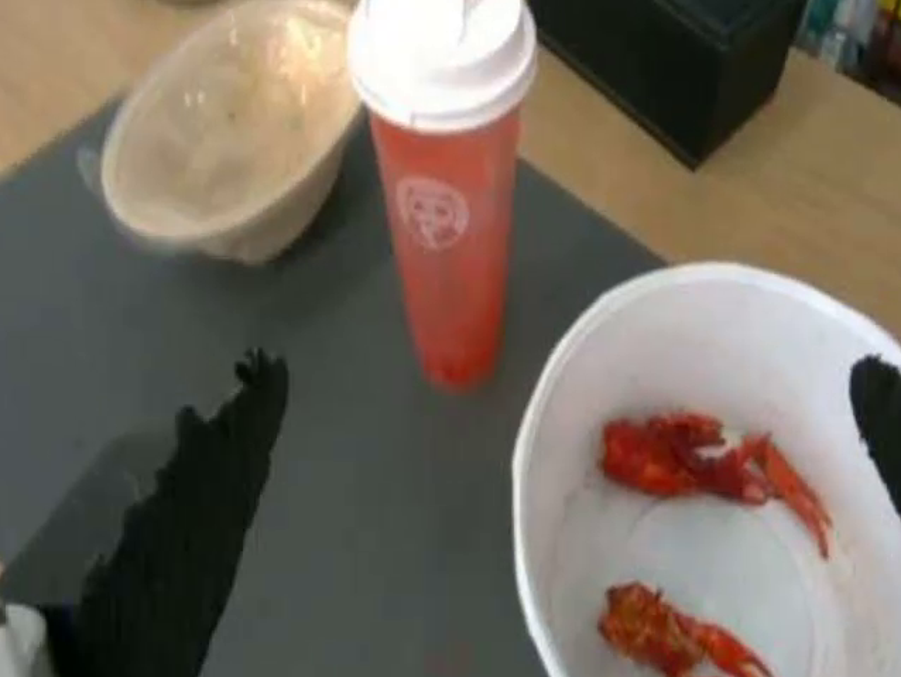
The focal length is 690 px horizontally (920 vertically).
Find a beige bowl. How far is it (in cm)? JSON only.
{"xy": [218, 142], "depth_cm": 50.5}
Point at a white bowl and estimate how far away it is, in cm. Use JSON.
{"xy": [713, 354], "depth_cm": 41.4}
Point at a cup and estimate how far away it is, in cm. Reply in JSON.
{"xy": [446, 184], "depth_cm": 33.4}
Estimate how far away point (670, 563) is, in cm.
40.1
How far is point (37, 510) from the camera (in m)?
0.393
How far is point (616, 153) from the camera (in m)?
0.573
